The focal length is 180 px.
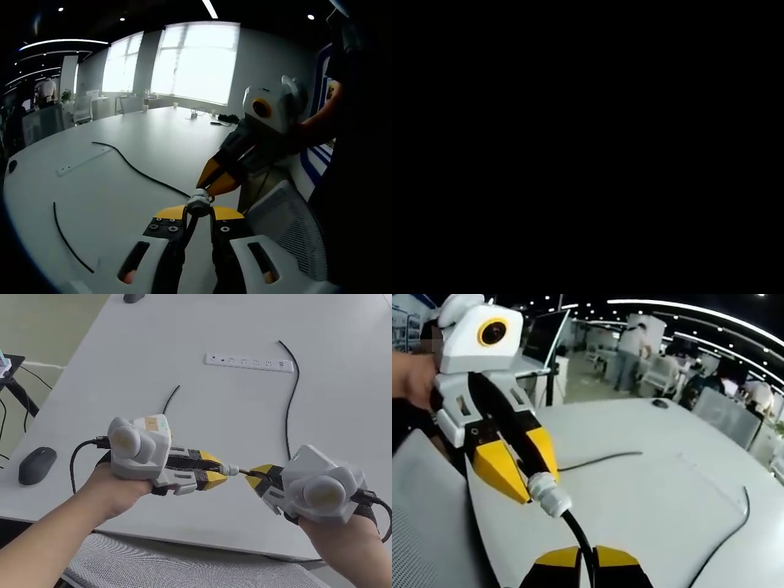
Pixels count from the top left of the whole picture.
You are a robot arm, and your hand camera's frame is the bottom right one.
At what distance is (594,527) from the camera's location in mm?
288

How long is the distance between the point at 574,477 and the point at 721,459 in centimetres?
61.3

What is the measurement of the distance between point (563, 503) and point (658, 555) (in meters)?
0.257

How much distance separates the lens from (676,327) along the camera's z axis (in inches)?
174.11

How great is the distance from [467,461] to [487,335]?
0.352 m

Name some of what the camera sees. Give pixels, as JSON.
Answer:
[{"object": "black cable", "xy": [576, 533]}, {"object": "cable gland", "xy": [549, 492]}]

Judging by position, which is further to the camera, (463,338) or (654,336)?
(654,336)

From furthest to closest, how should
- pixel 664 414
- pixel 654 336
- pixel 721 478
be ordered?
pixel 654 336, pixel 664 414, pixel 721 478

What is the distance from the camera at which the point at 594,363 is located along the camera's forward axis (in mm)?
4609

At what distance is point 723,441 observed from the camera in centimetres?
76.1

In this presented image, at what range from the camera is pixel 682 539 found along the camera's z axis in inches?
11.06

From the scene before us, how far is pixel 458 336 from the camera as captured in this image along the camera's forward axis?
0.325ft

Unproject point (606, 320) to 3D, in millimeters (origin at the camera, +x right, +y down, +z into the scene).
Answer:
(640, -4047, 4992)

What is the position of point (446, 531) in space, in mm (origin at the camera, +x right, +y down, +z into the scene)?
(-217, 133, 184)

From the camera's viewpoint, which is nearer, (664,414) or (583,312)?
(664,414)

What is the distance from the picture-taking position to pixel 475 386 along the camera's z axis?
0.145 metres

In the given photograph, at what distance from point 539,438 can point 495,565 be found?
21.7 cm

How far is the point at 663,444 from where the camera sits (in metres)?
0.582
